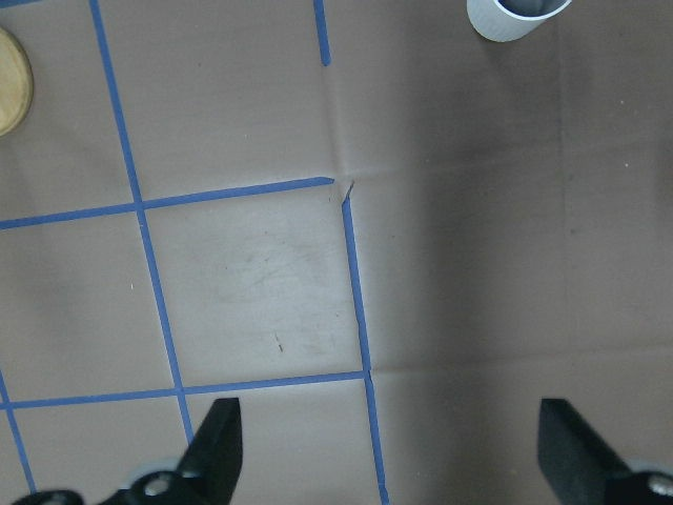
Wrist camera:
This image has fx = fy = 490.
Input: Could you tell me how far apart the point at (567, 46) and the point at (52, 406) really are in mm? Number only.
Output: 736
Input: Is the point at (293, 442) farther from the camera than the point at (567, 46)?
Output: yes
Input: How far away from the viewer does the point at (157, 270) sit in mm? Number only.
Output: 579
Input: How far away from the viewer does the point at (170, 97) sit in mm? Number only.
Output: 532
